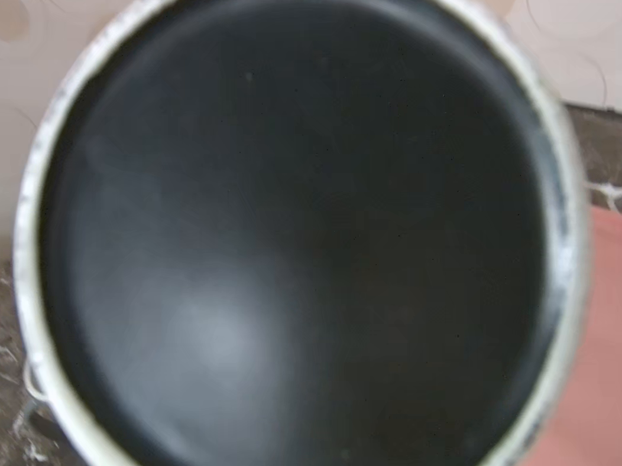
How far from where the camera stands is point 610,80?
45.2 cm

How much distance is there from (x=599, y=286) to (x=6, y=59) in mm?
724

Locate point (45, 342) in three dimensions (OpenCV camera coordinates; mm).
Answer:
(-36, 14, 52)

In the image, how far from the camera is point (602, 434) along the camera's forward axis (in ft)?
0.850

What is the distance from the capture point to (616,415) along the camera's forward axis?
26.4cm

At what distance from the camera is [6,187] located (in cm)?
57.7

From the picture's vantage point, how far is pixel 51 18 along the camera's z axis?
0.561m

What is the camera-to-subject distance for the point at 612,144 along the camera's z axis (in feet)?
1.339

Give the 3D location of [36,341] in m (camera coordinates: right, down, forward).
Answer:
(-0.037, 0.014, 0.052)

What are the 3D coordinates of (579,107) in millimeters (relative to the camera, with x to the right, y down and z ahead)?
(296, -128, 462)

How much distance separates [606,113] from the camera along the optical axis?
445 mm

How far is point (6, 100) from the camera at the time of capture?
54.8cm

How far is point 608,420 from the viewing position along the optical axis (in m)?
0.263
